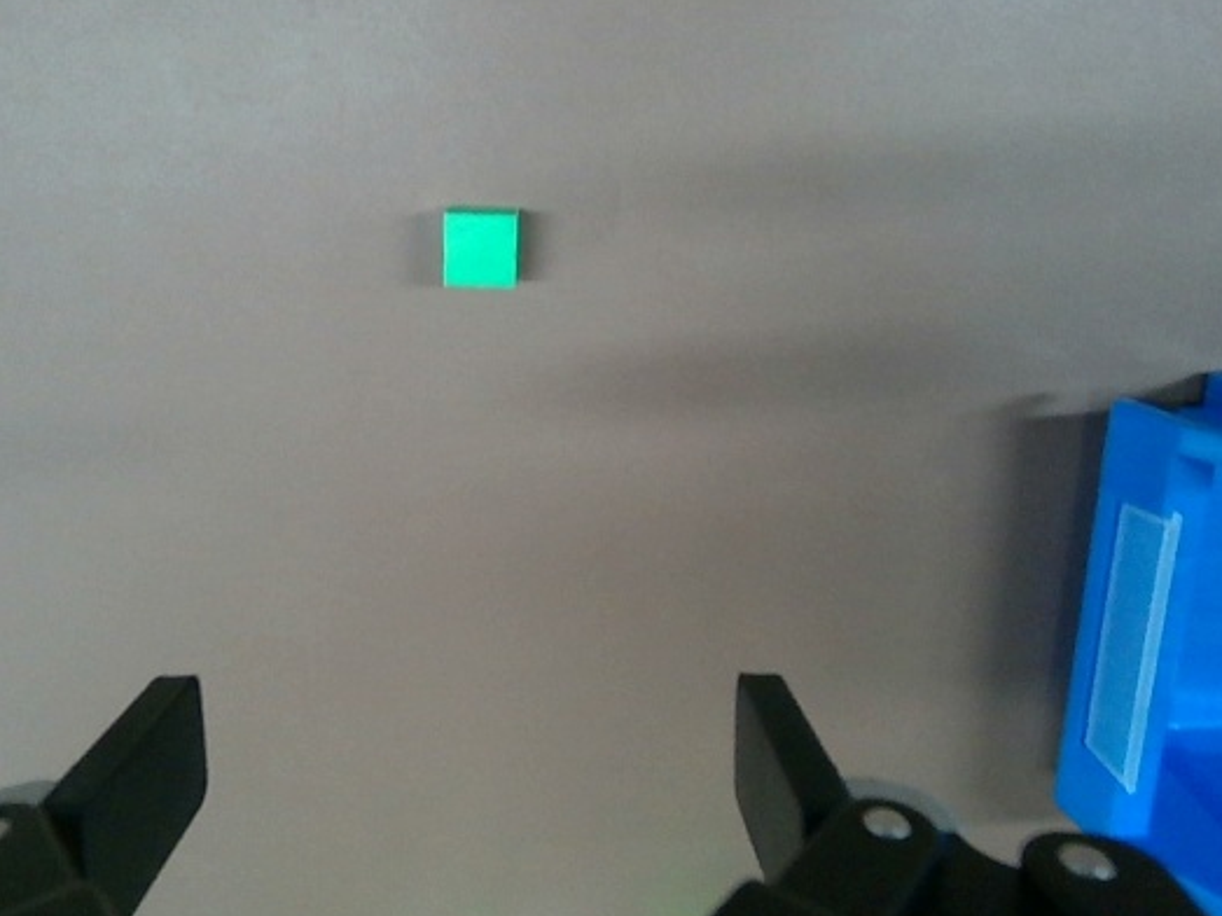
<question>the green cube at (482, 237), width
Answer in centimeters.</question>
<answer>3.5 centimeters</answer>
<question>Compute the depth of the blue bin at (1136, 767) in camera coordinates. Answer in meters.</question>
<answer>0.457 meters</answer>
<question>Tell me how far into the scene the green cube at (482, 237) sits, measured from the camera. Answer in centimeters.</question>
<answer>43.6 centimeters</answer>
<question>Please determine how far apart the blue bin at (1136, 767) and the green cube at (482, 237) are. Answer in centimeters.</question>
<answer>42.6 centimeters</answer>
